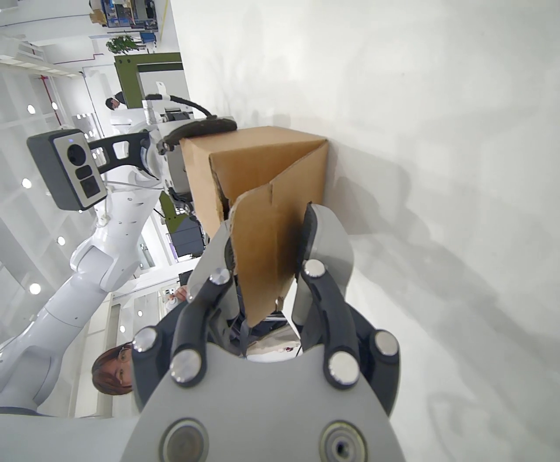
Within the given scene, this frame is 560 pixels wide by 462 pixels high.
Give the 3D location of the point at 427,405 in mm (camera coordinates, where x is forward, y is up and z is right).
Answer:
(117, -121, 99)

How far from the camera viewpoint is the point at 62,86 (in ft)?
15.463

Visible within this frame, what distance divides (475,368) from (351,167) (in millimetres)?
118

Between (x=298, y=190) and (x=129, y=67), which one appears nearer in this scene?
(x=298, y=190)

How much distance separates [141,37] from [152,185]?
5.489 m

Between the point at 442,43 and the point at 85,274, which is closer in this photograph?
the point at 442,43

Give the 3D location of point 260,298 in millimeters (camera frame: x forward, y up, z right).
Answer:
(122, -47, -8)

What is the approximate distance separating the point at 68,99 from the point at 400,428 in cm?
785.5

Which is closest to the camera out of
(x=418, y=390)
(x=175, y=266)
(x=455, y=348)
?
(x=455, y=348)

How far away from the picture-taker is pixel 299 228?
0.430 ft

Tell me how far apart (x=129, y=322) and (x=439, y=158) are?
629.2 centimetres

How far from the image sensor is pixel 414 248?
0.326 feet

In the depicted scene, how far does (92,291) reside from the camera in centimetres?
39.6

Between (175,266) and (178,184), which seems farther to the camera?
(175,266)

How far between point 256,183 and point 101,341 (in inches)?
231.01

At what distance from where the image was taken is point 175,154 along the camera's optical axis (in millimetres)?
194

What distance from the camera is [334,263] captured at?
0.090 meters

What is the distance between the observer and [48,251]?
411.2 cm

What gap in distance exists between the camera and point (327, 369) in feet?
0.174

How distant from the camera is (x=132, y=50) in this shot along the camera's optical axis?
397.6 centimetres

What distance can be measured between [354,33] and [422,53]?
0.038 m

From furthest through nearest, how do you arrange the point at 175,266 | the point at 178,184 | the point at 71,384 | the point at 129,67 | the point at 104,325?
1. the point at 175,266
2. the point at 104,325
3. the point at 71,384
4. the point at 129,67
5. the point at 178,184

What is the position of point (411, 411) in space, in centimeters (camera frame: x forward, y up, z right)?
(13.2, -13.9, 9.9)
